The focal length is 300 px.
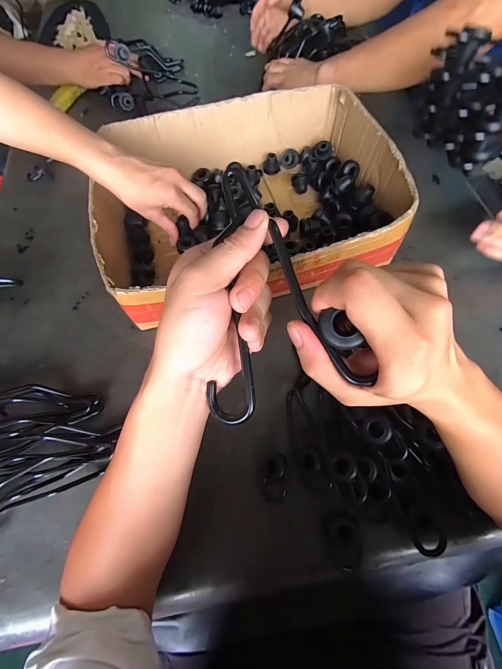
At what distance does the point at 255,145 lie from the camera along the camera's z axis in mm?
552

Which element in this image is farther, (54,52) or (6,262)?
(54,52)

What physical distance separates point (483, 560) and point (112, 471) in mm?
488

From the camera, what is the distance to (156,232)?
530 mm

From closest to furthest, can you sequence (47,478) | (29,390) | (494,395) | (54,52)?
1. (494,395)
2. (47,478)
3. (29,390)
4. (54,52)

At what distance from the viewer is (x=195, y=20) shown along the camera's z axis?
2.907 feet

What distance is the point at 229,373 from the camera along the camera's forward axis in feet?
0.71

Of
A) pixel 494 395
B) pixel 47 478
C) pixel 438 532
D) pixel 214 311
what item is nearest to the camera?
pixel 214 311

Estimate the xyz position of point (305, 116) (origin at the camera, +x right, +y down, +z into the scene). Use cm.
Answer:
(9.6, -38.6, 53.5)

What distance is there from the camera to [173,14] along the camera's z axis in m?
0.91

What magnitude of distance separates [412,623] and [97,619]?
0.37 meters

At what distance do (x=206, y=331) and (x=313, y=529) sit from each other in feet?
1.02

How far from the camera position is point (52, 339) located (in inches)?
18.67

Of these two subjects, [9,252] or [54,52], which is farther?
[54,52]

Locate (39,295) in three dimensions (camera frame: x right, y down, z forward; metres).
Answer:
(-0.351, -0.065, 0.500)

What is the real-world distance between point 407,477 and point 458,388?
19.4 centimetres

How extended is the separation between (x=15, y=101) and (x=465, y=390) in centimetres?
58.2

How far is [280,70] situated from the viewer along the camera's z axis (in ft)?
2.00

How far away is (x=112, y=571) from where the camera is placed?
247mm

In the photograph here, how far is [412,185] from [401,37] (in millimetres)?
258

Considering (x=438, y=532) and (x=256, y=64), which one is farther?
(x=256, y=64)

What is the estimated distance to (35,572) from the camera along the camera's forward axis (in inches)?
13.80

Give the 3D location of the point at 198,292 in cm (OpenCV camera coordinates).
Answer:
(-3.2, -2.5, 18.3)
